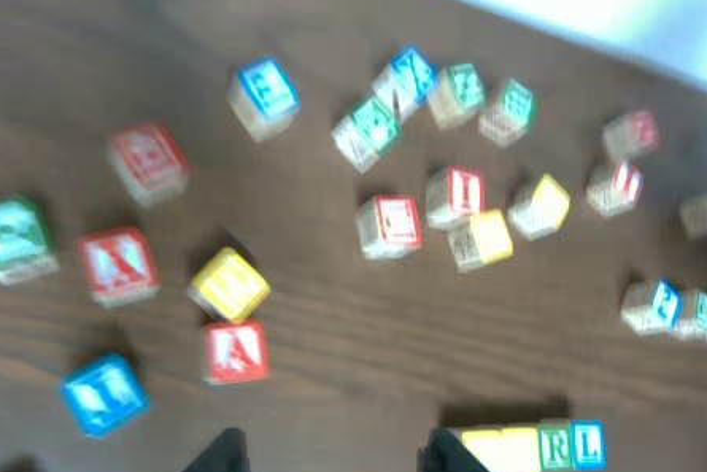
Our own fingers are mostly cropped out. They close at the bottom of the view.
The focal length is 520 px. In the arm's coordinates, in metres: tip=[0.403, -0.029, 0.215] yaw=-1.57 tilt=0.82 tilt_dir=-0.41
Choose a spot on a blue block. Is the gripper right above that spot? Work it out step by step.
Blue block: at (102, 391)
Going straight down, the gripper lands at: (176, 430)
Offset right in the image ≈ -0.041 m
Offset up in the image ≈ 0.018 m
Image right, in the arm's axes = (cos(yaw), sin(yaw)) = (cos(-1.57), sin(-1.57)) = (0.001, -1.000)
Image up, in the arm's axes = (-sin(yaw), cos(yaw)) = (1.000, 0.001)
Move = offset right · image right + offset up · image up = -0.041 · (0.001, -1.000) + 0.018 · (1.000, 0.001) = (0.018, 0.041) m
Target = tip + move = (0.403, -0.029) + (0.018, 0.041) = (0.421, 0.012) m
Length of the move = √(0.018² + 0.041²) = 0.045 m
Lined up (within 0.02 m)? 0.045 ≥ 0.02, so no
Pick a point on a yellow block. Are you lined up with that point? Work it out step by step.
Yellow block: at (229, 283)
Going straight down, the gripper lands at: (176, 430)
Offset right in the image ≈ 0.018 m
Offset up in the image ≈ 0.079 m
Image right, in the arm's axes = (cos(yaw), sin(yaw)) = (cos(-1.57), sin(-1.57)) = (0.001, -1.000)
Image up, in the arm's axes = (-sin(yaw), cos(yaw)) = (1.000, 0.001)
Move = offset right · image right + offset up · image up = 0.018 · (0.001, -1.000) + 0.079 · (1.000, 0.001) = (0.079, -0.018) m
Target = tip + move = (0.403, -0.029) + (0.079, -0.018) = (0.482, -0.047) m
Length of the move = √(0.079² + (-0.018)²) = 0.081 m
Lined up (within 0.02 m)? 0.081 ≥ 0.02, so no
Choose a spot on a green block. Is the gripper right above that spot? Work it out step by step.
Green block: at (555, 433)
Going straight down, the gripper lands at: (176, 430)
Offset right in the image ≈ 0.244 m
Offset up in the image ≈ -0.002 m
Image right, in the arm's axes = (cos(yaw), sin(yaw)) = (cos(-1.57), sin(-1.57)) = (0.001, -1.000)
Image up, in the arm's axes = (-sin(yaw), cos(yaw)) = (1.000, 0.001)
Move = offset right · image right + offset up · image up = 0.244 · (0.001, -1.000) + (-0.002) · (1.000, 0.001) = (-0.002, -0.244) m
Target = tip + move = (0.403, -0.029) + (-0.002, -0.244) = (0.401, -0.273) m
Length of the move = √((-0.002)² + (-0.244)²) = 0.244 m
Lined up (within 0.02 m)? 0.244 ≥ 0.02, so no
